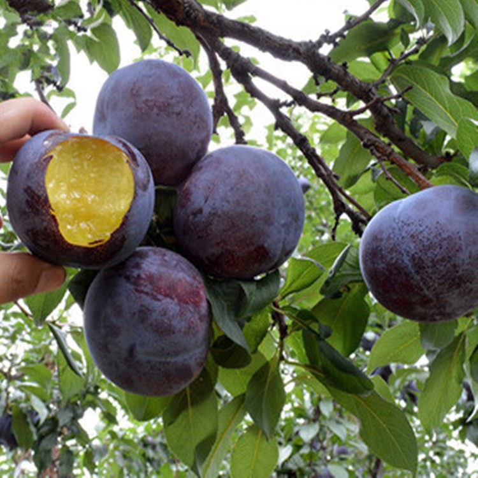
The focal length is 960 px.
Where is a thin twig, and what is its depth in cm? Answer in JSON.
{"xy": [222, 96], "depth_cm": 49.2}
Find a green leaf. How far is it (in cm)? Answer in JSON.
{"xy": [442, 385], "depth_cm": 52.5}
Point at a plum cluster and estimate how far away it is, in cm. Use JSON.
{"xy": [119, 213], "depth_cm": 37.6}
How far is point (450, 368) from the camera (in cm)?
52.1
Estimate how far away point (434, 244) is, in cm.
38.6
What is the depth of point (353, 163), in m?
0.554
